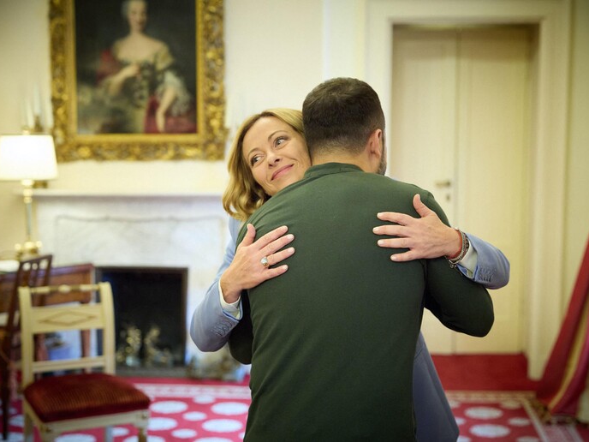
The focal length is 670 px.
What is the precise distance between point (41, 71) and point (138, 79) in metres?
0.74

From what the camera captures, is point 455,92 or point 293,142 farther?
point 455,92

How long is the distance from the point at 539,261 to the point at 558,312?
14.8 inches

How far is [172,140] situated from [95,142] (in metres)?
0.59

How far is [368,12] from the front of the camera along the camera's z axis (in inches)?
186

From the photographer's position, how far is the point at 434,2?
15.4ft

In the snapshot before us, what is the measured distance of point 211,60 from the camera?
4.93m

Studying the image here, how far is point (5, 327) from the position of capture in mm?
3839

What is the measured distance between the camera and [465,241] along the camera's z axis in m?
1.41

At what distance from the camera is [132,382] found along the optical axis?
4714mm

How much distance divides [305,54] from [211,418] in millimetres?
2620

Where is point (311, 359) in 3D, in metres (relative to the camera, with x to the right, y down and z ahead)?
(0.03, 0.26, 1.26)

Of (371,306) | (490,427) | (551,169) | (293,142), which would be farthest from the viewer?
(551,169)

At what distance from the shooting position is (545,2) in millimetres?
4604

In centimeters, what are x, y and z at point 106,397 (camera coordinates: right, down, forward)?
(-79, 74, 283)

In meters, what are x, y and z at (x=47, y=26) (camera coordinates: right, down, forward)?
(-1.85, -1.46, 5.06)

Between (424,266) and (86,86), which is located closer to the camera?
(424,266)

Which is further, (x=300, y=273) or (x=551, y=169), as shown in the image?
(x=551, y=169)

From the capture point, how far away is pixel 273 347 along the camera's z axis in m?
1.31

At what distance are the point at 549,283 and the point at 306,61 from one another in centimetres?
237

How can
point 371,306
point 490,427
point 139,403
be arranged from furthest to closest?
point 490,427 > point 139,403 > point 371,306

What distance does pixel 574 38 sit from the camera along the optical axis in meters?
4.55

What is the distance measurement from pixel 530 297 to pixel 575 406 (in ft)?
3.56
